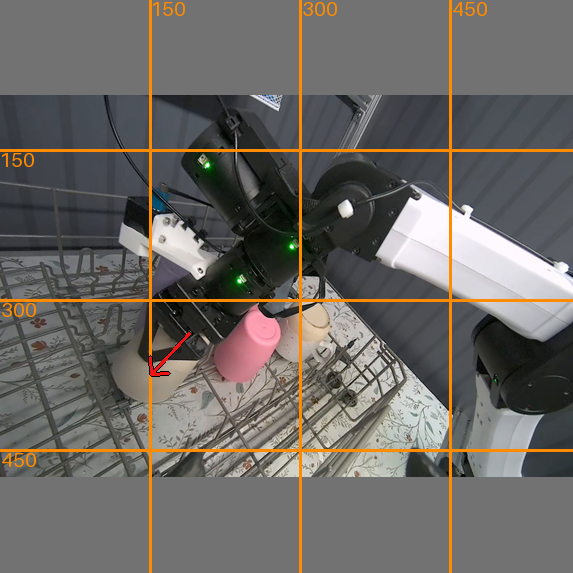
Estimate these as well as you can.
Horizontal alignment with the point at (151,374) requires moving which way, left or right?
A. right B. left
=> B. left
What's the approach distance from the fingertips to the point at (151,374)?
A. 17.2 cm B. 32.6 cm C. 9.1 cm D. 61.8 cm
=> A. 17.2 cm
